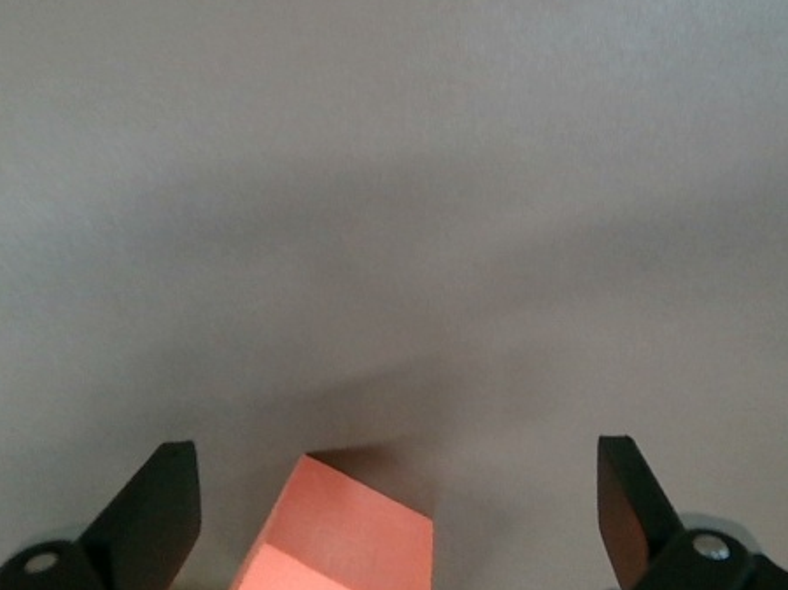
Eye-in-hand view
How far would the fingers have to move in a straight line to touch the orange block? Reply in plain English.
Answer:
Distance is 103 mm.
